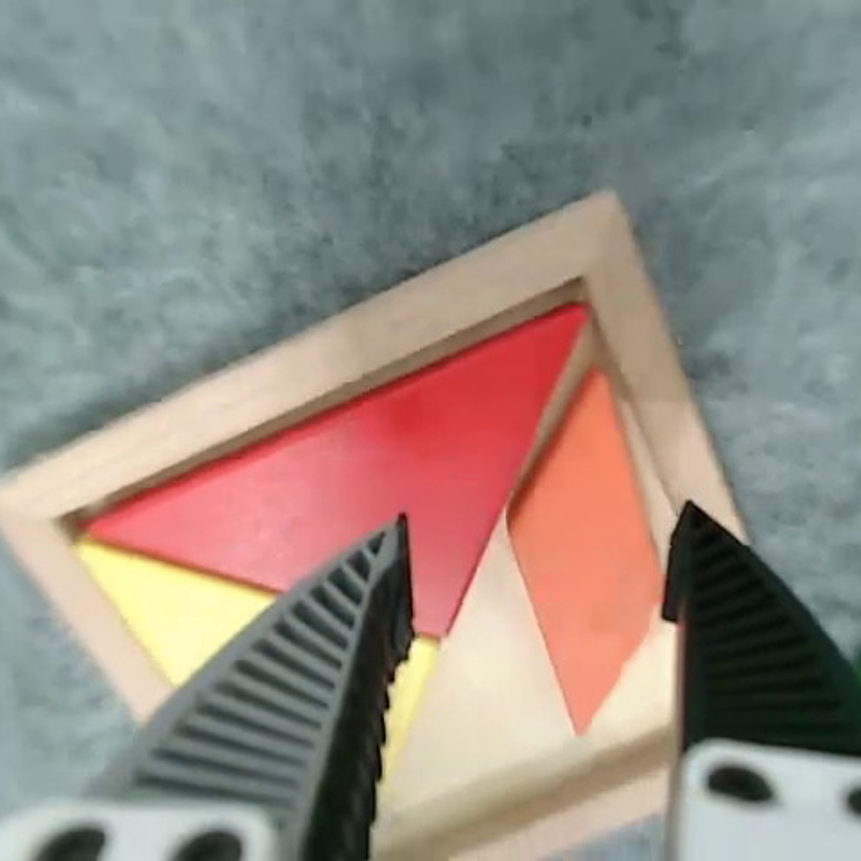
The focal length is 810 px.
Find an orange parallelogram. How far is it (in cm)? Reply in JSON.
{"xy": [582, 546], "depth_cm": 15.2}
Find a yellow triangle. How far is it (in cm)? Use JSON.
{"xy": [192, 607], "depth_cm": 15.0}
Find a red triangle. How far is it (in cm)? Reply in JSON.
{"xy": [382, 470], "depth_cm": 14.3}
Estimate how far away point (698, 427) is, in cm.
14.7
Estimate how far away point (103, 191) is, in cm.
13.6
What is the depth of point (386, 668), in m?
0.108
